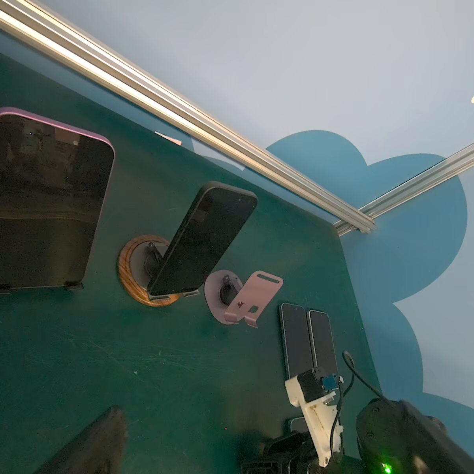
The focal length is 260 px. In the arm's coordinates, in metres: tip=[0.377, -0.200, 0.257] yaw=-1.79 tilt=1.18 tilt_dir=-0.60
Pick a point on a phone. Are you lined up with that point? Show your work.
Phone: at (202, 238)
Where the gripper would land, going straight down: (77, 437)
Error right in the image ≈ 0.032 m
Error up in the image ≈ 0.157 m
Image right, in the arm's axes = (cos(yaw), sin(yaw)) = (cos(-1.79), sin(-1.79)) = (-0.217, -0.976)
Image up, in the arm's axes = (-sin(yaw), cos(yaw)) = (0.976, -0.217)
Move = error right · image right + error up · image up = 0.032 · (-0.217, -0.976) + 0.157 · (0.976, -0.217) = (0.146, -0.065) m
Goal = tip + move = (0.377, -0.200) + (0.146, -0.065) = (0.523, -0.265) m
Length of the move = √(0.146² + (-0.065)²) = 0.160 m
Lined up (within 0.02 m)? 0.160 ≥ 0.02, so no
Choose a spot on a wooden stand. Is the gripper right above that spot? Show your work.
Wooden stand: at (130, 263)
Where the gripper would land, going straight down: (77, 437)
Error right in the image ≈ 0.000 m
Error up in the image ≈ 0.168 m
Image right, in the arm's axes = (cos(yaw), sin(yaw)) = (cos(-1.79), sin(-1.79)) = (-0.217, -0.976)
Image up, in the arm's axes = (-sin(yaw), cos(yaw)) = (0.976, -0.217)
Move = error right · image right + error up · image up = 0.000 · (-0.217, -0.976) + 0.168 · (0.976, -0.217) = (0.164, -0.036) m
Goal = tip + move = (0.377, -0.200) + (0.164, -0.036) = (0.541, -0.236) m
Length of the move = √(0.164² + (-0.036)²) = 0.168 m
Lined up (within 0.02 m)? 0.168 ≥ 0.02, so no
